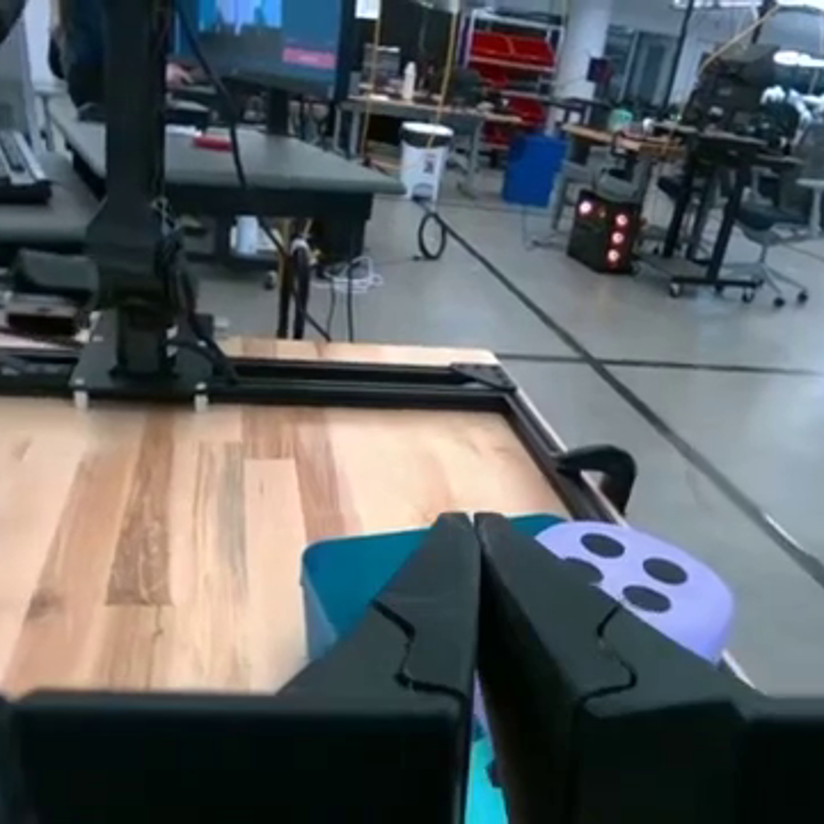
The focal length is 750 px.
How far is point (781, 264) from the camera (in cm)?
548.7
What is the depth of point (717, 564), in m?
2.099
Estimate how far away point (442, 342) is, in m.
3.389
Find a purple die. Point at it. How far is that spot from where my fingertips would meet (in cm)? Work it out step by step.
Where the fingertips would meet: pixel (474, 541), depth ≈ 10.9 cm
Purple die: pixel (667, 587), depth ≈ 28.2 cm
Ahead = object depth − fingertip depth = 28.2 − 10.9 = 17.3 cm
Right of the fingertips ≈ 9.0 cm
Down from the fingertips ≈ 4.7 cm
Distance = √(ahead² + right² + down²) = √(17.3² + 9.0² + 4.7²) = 20.1 cm
